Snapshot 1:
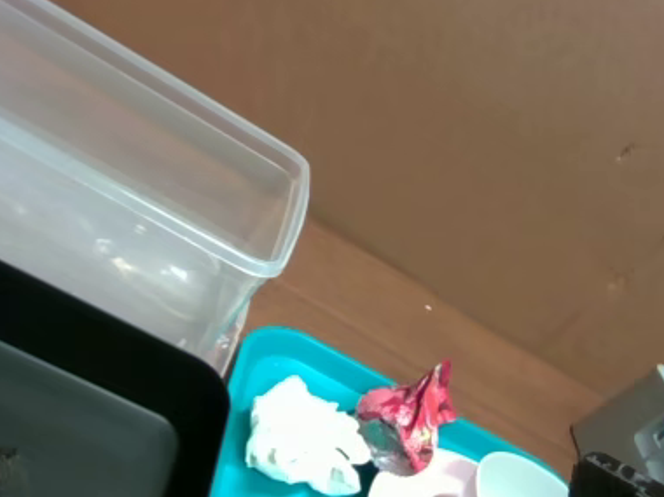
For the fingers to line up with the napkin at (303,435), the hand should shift 0.2 cm to the right.
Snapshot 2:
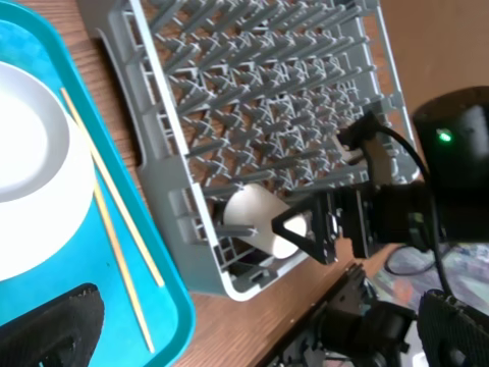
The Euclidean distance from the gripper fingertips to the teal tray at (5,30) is 38.2 cm.
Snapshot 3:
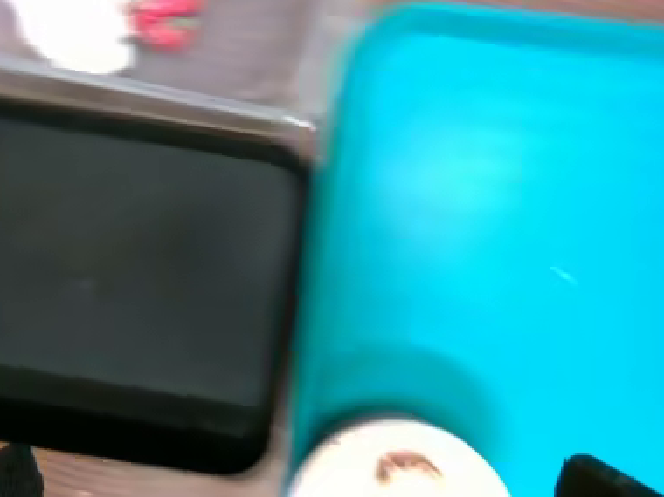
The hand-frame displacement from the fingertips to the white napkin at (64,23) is 13.2 cm to the left, 6.1 cm up and 27.6 cm forward.
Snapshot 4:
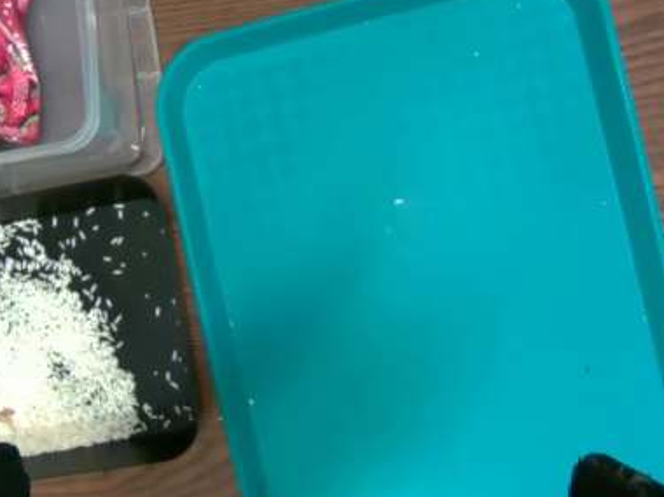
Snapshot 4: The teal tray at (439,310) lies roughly 30.4 cm from the fingertips.
